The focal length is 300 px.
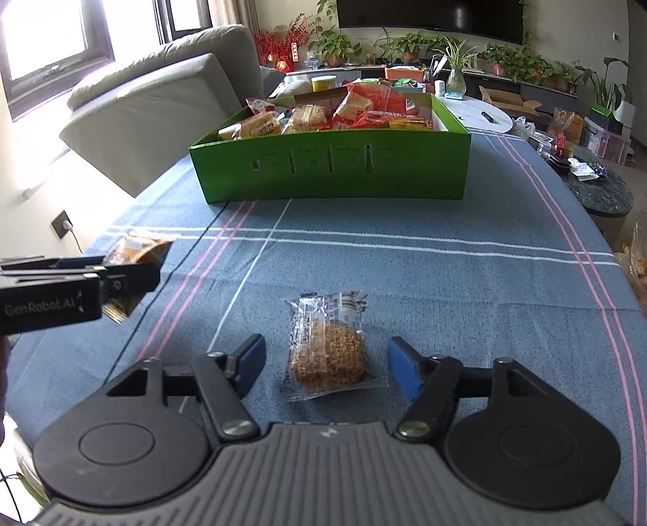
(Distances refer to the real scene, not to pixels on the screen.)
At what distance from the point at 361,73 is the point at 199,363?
2.51 m

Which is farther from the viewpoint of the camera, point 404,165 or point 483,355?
point 404,165

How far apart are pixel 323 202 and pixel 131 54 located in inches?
69.61

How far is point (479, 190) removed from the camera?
11.00 inches

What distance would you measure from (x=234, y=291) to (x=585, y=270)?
283 mm

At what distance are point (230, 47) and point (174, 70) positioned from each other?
0.458 feet

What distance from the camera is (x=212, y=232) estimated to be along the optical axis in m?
0.27

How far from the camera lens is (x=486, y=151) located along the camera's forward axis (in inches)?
14.12

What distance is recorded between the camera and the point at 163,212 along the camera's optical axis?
0.32 metres

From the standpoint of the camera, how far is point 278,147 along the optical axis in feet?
0.85

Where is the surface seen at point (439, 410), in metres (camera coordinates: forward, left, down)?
(0.061, -0.027, 0.033)

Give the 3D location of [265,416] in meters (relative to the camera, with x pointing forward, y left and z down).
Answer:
(0.140, 0.032, 0.076)

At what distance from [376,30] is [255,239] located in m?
2.58

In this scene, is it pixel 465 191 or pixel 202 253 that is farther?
pixel 465 191

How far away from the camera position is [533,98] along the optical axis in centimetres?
178.4

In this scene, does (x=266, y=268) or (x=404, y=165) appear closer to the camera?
(x=266, y=268)

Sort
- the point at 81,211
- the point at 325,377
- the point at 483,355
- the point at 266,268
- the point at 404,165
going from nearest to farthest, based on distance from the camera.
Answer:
the point at 325,377
the point at 483,355
the point at 266,268
the point at 404,165
the point at 81,211

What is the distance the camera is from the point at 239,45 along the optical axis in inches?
20.61

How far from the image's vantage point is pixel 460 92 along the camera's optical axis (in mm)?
1016

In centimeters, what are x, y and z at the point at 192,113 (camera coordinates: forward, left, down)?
(54.7, 29.3, -33.9)

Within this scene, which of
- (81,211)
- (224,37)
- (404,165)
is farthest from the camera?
(81,211)

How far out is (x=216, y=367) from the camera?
0.279ft

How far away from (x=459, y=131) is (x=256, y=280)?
9.05 inches
